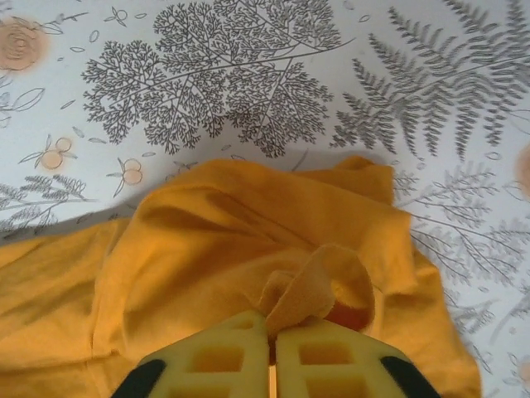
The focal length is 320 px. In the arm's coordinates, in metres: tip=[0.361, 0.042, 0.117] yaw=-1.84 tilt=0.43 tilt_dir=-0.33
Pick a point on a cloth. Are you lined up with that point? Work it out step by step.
Cloth: at (236, 236)
Spot straight below the gripper: (267, 291)
Offset right in the picture ≈ -0.014 m
Offset up in the picture ≈ 0.019 m
Picture right, in the arm's axes = (cos(yaw), sin(yaw)) = (cos(-1.84), sin(-1.84)) = (-0.266, -0.964)
Picture up, in the arm's axes = (-sin(yaw), cos(yaw)) = (0.964, -0.266)
Move = offset right · picture right + offset up · picture up = -0.014 · (-0.266, -0.964) + 0.019 · (0.964, -0.266) = (0.022, 0.008) m
Goal = tip + move = (0.361, 0.042) + (0.022, 0.008) = (0.383, 0.050) m
Distance to move = √(0.022² + 0.008²) = 0.023 m
Lined up (within 0.02 m)? 0.023 ≥ 0.02, so no
